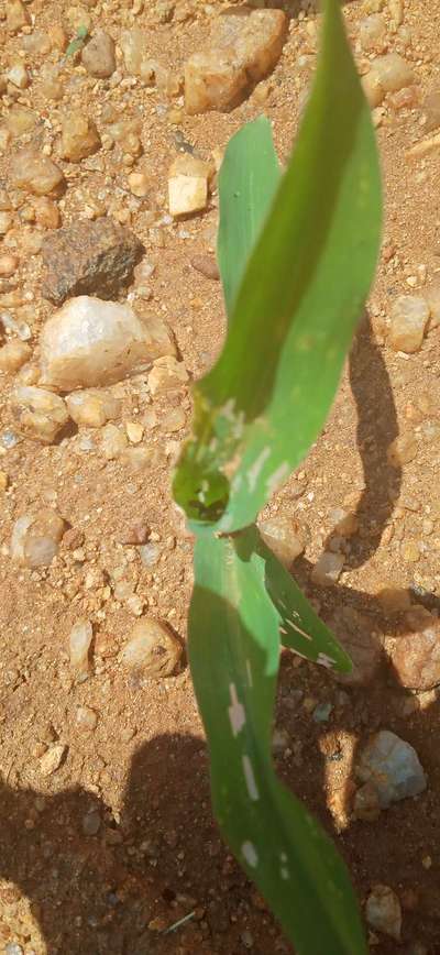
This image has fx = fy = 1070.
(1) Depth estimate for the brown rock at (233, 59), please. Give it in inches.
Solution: It's 15.9 inches away.
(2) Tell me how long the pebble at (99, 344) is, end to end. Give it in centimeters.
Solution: I'd say 4.5 centimeters.
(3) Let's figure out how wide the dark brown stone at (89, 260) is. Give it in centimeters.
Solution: 3.6 centimeters or so.
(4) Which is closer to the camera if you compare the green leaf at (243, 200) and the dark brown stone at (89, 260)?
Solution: the green leaf
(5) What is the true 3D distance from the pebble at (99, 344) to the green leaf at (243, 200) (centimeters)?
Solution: 9.1 centimeters or so.
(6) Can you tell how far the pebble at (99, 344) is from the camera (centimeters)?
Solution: About 36.8 centimeters from the camera.
